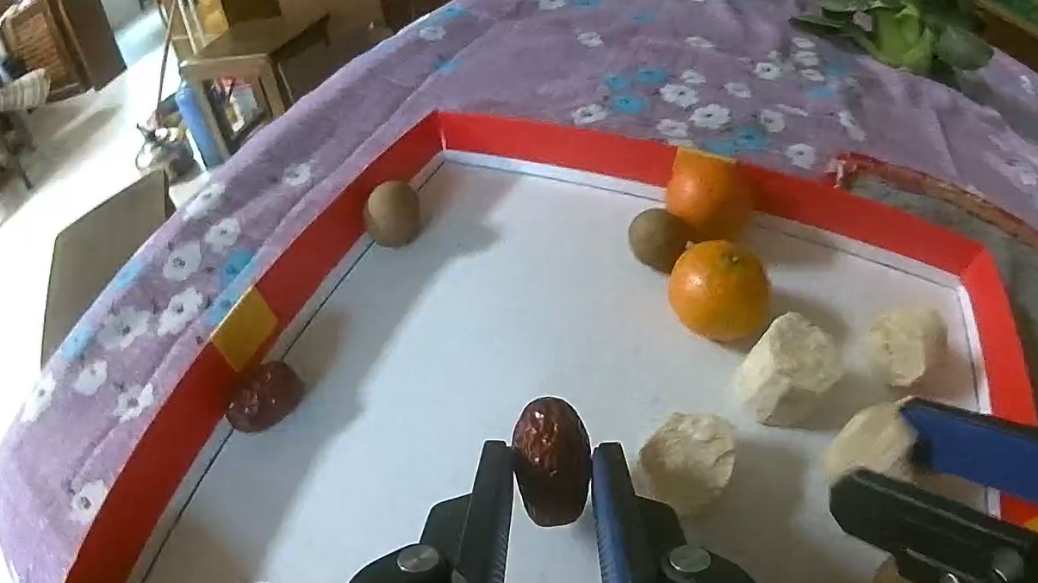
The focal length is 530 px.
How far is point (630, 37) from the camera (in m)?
0.34
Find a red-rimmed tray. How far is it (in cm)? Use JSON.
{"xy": [152, 451], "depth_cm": 12.6}
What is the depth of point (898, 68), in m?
0.33
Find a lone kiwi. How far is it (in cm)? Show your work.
Position in the image: (392, 213)
Opposite edges: (363, 217), (421, 211)
Size in pixels = sqrt((421 - 363)^2 + (217 - 211)^2) = 58 px
Real size: about 2.3 cm
Distance from the camera = focal length * real size / size in pixels = 530 * 2.3 / 58 = 21.0 cm
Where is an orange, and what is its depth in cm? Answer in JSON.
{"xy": [718, 290], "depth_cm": 15.6}
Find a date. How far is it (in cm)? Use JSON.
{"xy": [550, 461], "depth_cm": 11.7}
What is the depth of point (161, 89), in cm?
153.4
